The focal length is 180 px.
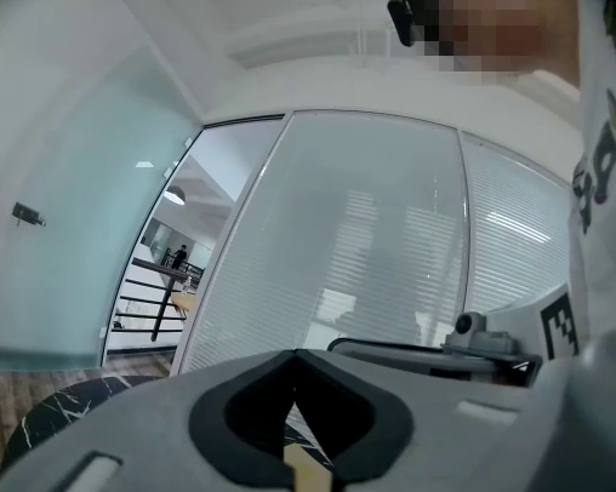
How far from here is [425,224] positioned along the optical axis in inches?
29.40

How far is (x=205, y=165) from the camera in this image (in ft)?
5.623

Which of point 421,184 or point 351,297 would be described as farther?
point 421,184

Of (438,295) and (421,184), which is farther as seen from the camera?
(421,184)

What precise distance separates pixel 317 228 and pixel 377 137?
748 mm

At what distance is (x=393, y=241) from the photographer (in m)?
0.746

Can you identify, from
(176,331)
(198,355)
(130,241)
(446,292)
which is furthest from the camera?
(176,331)

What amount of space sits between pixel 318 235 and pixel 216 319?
620mm

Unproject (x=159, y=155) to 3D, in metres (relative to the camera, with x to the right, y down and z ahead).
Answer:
(-1.178, -0.766, 1.160)

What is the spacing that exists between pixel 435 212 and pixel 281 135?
43.85 inches

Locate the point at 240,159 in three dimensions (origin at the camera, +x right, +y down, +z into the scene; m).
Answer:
(-0.638, -0.853, 1.643)

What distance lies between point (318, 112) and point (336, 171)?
2.351 ft

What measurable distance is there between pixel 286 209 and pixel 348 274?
463mm

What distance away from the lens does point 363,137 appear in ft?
3.518

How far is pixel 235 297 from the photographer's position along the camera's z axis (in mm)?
785

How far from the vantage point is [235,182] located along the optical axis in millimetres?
1930

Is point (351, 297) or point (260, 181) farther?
point (260, 181)

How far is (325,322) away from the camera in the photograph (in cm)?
66.2

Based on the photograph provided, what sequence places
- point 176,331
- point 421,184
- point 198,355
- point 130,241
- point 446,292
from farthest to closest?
point 176,331
point 130,241
point 421,184
point 198,355
point 446,292

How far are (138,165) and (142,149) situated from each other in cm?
12.7

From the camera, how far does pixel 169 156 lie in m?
1.251

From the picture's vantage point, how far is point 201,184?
1912 mm

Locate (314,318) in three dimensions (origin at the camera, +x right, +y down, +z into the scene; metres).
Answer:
(0.028, 0.281, 0.678)
